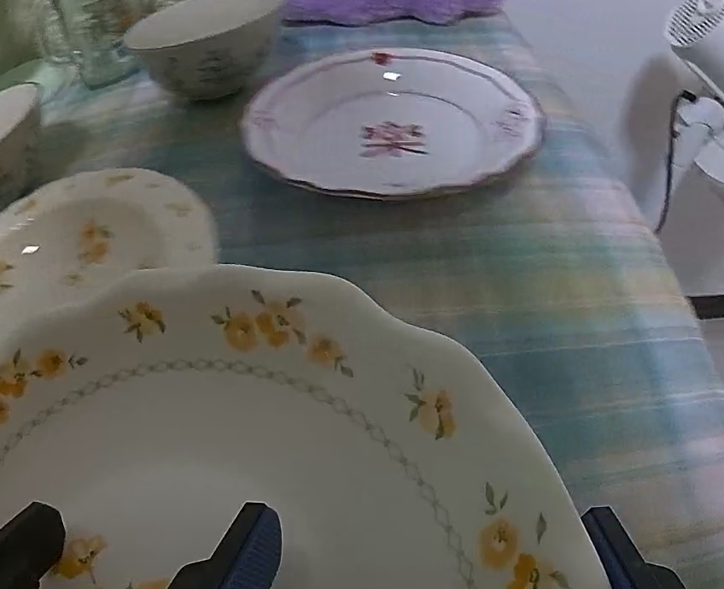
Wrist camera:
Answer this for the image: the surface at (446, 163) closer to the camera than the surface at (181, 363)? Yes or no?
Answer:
no
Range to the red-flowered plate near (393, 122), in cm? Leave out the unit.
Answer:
33.1
